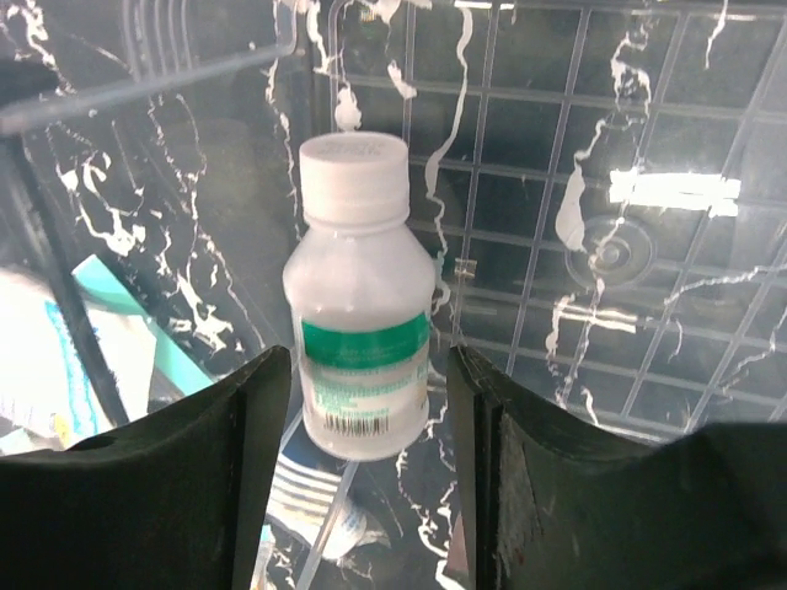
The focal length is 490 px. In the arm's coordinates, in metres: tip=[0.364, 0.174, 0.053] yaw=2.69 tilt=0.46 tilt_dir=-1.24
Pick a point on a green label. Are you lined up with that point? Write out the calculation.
Green label: pixel (367, 346)
Going straight down, the gripper lands at: (368, 353)
Offset right in the picture ≈ 0.004 m
Offset up in the picture ≈ 0.014 m
Picture right, in the arm's axes = (cos(yaw), sin(yaw)) = (cos(2.69), sin(2.69)) = (-0.900, 0.436)
Picture up, in the arm's axes = (-sin(yaw), cos(yaw)) = (-0.436, -0.900)
Move = offset right × picture right + offset up × picture up = 0.004 × (-0.900, 0.436) + 0.014 × (-0.436, -0.900) = (-0.010, -0.011) m
New position = tip + move = (0.364, 0.174) + (-0.010, -0.011) = (0.354, 0.163) m
Length of the move = √((-0.010)² + (-0.011)²) = 0.015 m
Lined up (within 0.02 m)? 0.015 < 0.02, so yes
